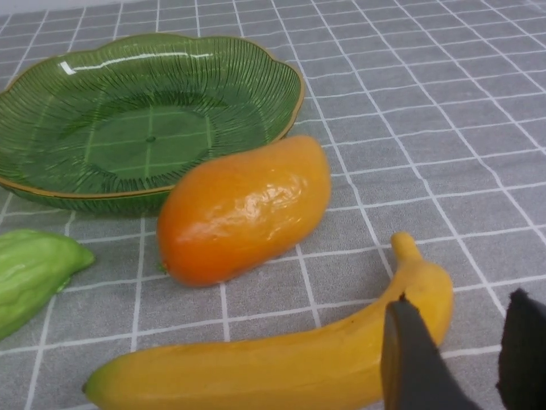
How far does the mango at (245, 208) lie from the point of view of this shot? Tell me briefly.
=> The mango at (245, 208) sits 11 in from the camera.
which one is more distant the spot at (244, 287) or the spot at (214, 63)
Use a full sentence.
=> As for the spot at (244, 287) and the spot at (214, 63), the farther away is the spot at (214, 63).
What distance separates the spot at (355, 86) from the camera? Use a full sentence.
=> By my estimate, the spot at (355, 86) is 18 in from the camera.
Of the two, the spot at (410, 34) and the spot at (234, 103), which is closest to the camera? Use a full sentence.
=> Between the spot at (410, 34) and the spot at (234, 103), the lens is nearest to the spot at (234, 103).
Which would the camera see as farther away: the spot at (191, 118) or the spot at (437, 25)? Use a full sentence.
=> For the spot at (191, 118) versus the spot at (437, 25), the deeper object is the spot at (437, 25).
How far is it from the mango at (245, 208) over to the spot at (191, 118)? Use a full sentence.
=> As the crow flies, the mango at (245, 208) to the spot at (191, 118) is 8 in.
